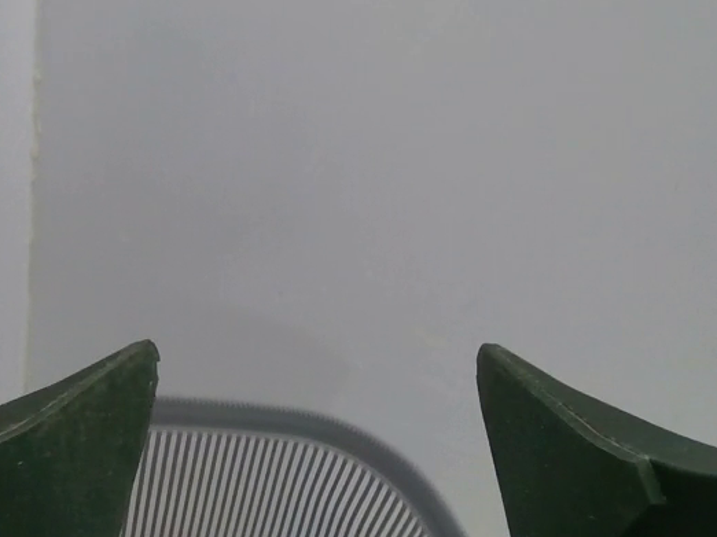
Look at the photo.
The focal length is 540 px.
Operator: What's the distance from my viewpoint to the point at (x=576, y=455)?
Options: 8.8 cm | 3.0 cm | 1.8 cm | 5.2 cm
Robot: 8.8 cm
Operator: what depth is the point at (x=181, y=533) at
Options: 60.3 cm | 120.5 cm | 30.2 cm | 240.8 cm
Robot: 30.2 cm
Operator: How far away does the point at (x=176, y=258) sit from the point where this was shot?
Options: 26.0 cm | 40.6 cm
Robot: 40.6 cm
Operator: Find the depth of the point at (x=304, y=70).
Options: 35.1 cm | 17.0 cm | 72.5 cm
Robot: 35.1 cm
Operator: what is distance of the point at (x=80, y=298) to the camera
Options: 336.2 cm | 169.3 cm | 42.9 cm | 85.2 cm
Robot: 42.9 cm
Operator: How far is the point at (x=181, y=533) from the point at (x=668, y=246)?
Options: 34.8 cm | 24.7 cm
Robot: 34.8 cm
